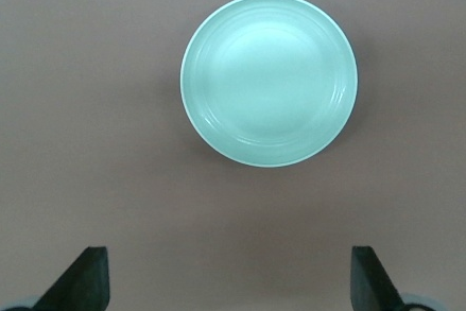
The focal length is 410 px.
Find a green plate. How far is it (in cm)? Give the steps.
Position in the image: (269, 71)
Opposite edges: (180, 80), (357, 80)
Size in the image = 357 - 180 = 177 px
True size: about 19.6 cm
Distance from the camera = focal length * true size / size in the image = 410 * 19.6 / 177 = 45.4 cm
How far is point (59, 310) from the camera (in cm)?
11.4
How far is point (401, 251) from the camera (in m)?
0.533
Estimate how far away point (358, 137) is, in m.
0.499
